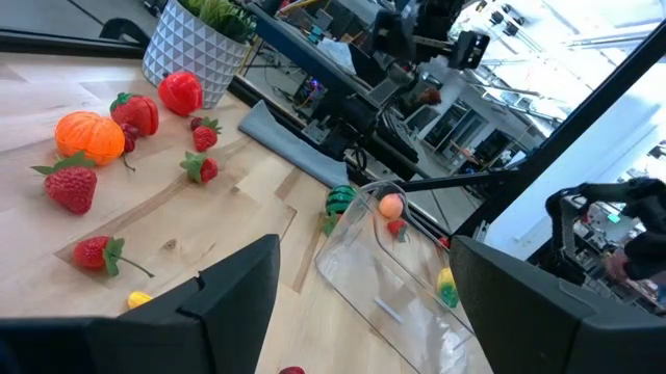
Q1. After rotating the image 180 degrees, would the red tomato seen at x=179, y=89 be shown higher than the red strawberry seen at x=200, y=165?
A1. no

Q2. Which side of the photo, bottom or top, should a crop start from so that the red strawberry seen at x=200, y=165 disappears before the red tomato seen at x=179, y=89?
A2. bottom

